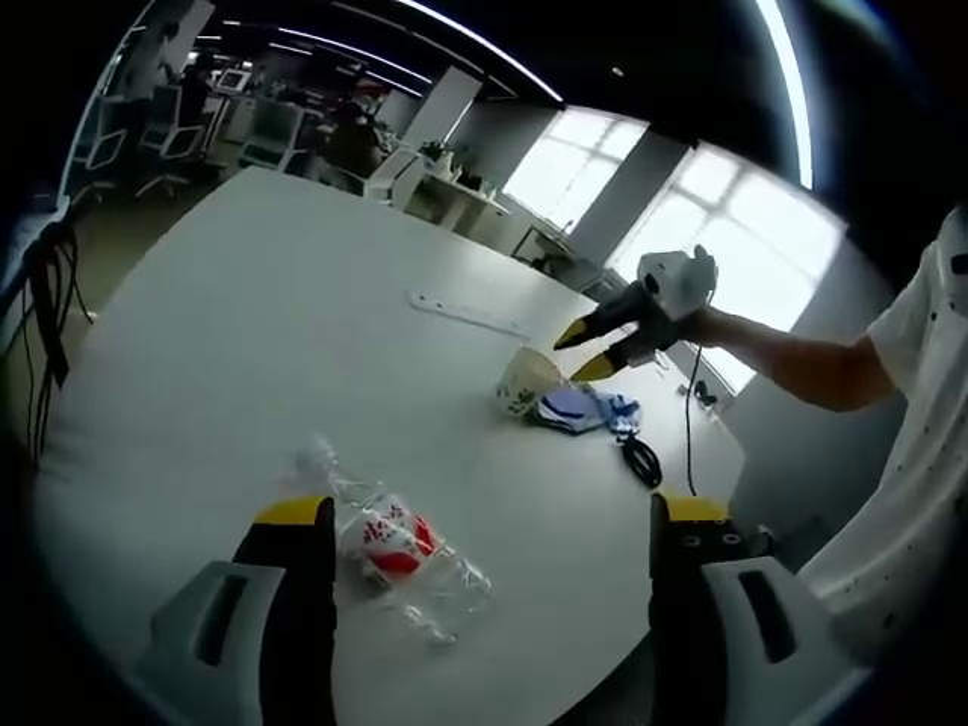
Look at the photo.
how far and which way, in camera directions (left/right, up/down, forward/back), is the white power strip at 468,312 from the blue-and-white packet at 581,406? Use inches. 8.2 left, 6.9 up, 2.5 forward
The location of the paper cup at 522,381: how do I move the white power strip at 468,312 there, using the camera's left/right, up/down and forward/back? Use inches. 3.4 right, 4.7 down, 8.8 back
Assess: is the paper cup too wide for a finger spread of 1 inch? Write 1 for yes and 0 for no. 1
